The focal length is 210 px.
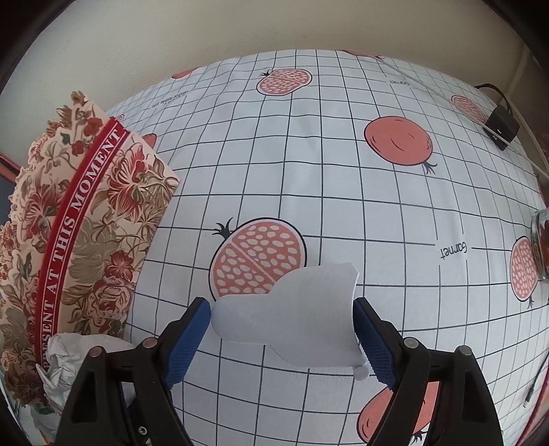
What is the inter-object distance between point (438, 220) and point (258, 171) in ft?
0.469

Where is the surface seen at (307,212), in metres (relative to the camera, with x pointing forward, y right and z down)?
(0.141, 0.020, -0.020)

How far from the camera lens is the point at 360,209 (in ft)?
0.444

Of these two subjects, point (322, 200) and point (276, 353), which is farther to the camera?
point (322, 200)

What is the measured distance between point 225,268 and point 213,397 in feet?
0.311

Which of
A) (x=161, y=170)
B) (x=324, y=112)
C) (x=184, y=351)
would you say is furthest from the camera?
(x=324, y=112)

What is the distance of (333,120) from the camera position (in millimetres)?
163

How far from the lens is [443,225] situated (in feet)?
0.396

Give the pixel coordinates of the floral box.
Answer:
[79,240]

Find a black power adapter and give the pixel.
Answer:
(501, 127)

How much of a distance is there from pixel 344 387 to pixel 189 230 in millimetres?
156

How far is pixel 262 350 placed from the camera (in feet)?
0.391

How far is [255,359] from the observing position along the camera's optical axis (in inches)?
4.64

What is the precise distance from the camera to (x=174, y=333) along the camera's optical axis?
74mm

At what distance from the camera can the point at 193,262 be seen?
5.66 inches

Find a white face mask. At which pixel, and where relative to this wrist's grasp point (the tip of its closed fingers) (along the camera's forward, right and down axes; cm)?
(299, 323), offset (-2.3, 1.0, 0.7)

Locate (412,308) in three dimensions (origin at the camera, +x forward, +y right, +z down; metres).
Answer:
(0.110, 0.086, 0.043)

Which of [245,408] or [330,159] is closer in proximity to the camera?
[245,408]

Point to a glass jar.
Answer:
(542, 247)

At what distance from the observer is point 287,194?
14.7 cm

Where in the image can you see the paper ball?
(69,357)

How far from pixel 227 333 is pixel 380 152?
0.176m
